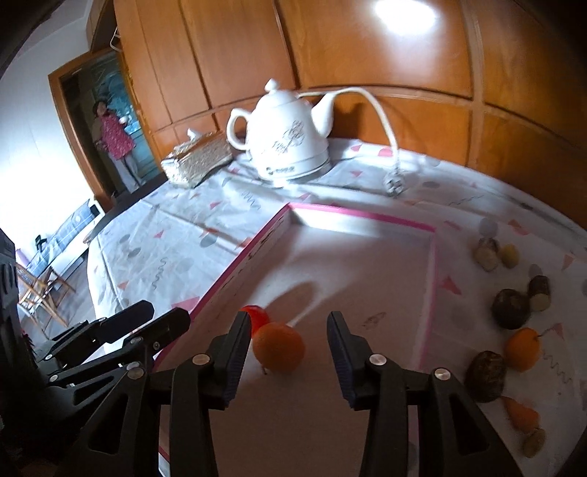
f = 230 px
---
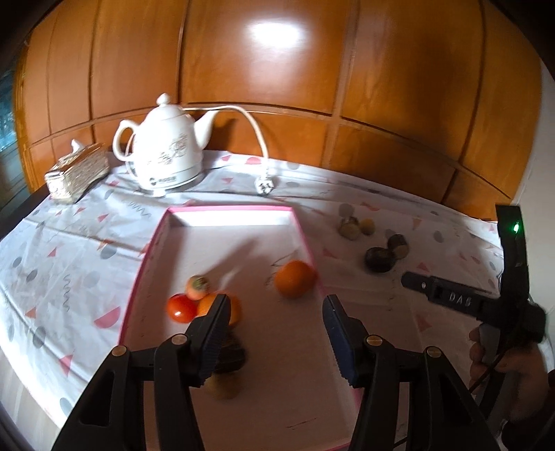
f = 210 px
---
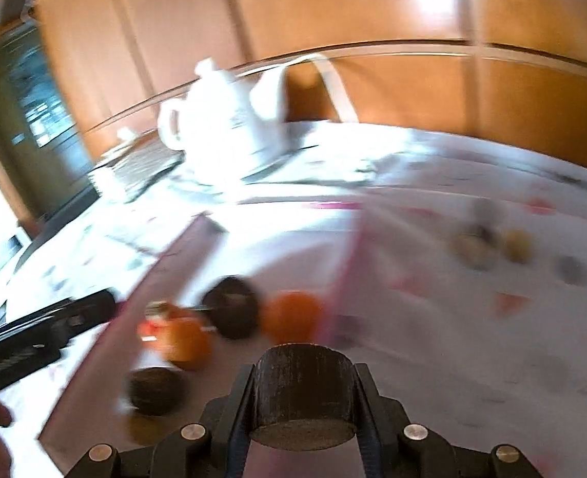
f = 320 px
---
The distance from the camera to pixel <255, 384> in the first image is 160 mm.
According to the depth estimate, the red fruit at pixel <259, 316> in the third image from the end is 182 mm from the camera.
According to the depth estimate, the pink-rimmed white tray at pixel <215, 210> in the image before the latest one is 294 mm from the camera.
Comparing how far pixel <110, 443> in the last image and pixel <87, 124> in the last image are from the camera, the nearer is pixel <110, 443> in the last image.
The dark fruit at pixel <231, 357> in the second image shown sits 140 mm from the camera.
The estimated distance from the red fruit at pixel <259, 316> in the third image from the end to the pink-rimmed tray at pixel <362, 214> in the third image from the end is 162 mm.
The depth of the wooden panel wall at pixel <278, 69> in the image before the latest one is 354 mm.
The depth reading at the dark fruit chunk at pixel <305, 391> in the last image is 85 mm.
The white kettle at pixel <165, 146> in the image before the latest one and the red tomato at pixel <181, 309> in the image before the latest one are 298 mm apart.
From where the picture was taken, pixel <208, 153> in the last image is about 439 mm away.
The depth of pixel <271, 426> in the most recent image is 82 mm.
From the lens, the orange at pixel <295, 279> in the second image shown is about 205 mm away.
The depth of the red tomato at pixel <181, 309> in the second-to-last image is 168 mm.
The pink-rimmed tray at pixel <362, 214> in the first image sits 251 mm from the camera.
